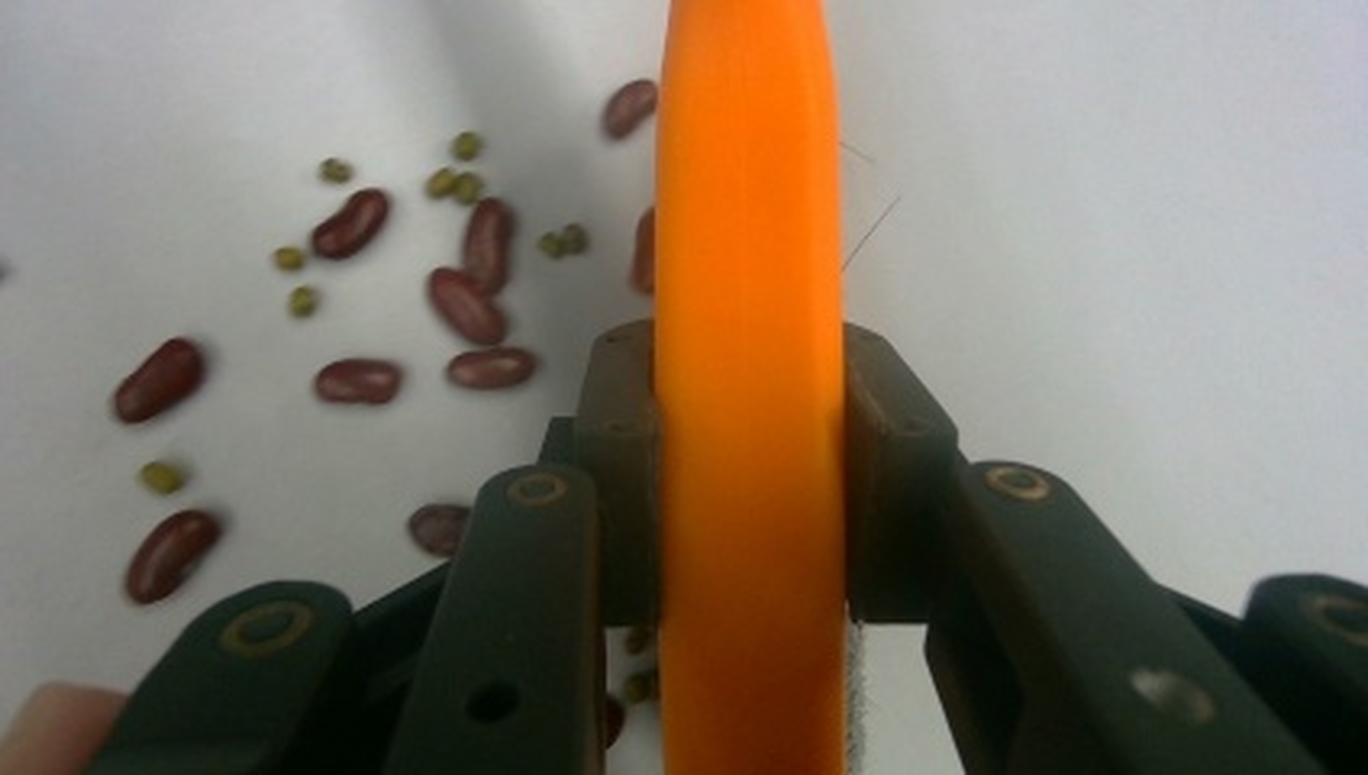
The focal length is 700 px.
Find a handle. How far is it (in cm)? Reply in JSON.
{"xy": [750, 324], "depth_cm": 6.8}
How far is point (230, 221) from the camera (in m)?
0.114
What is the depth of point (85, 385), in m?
0.107
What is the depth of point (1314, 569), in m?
0.191
